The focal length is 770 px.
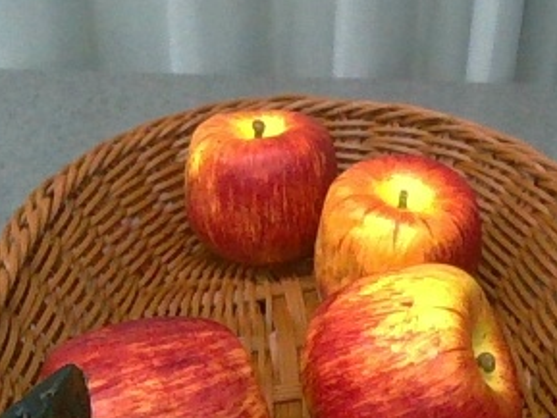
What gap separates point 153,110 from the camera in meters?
0.56

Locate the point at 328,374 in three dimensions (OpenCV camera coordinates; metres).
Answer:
(0.015, 0.049, 0.229)

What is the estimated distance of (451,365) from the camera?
21.6 centimetres

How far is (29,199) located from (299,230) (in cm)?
11.0

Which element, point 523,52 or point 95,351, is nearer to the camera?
point 95,351

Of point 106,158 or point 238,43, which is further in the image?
point 238,43

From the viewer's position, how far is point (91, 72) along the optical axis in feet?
2.07

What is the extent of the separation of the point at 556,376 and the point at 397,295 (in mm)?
93

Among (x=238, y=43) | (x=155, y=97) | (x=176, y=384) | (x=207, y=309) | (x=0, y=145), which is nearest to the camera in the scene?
(x=176, y=384)

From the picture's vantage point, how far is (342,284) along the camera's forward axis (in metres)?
0.30

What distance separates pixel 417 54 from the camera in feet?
2.11

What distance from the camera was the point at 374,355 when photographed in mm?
221

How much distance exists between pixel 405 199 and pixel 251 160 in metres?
0.07

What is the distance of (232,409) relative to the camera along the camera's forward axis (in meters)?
0.21

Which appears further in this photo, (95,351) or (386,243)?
(386,243)

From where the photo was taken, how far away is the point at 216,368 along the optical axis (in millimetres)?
216

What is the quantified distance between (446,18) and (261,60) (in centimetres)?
15.7

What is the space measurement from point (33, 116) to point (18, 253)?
29.3 centimetres

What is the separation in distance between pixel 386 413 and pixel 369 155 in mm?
190

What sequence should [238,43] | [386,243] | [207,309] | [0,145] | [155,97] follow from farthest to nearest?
[238,43], [155,97], [0,145], [207,309], [386,243]

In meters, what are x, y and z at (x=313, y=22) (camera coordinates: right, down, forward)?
(0.029, -0.153, 0.629)

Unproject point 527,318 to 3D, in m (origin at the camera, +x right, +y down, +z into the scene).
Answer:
(0.102, 0.045, 0.309)

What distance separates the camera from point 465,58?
628mm
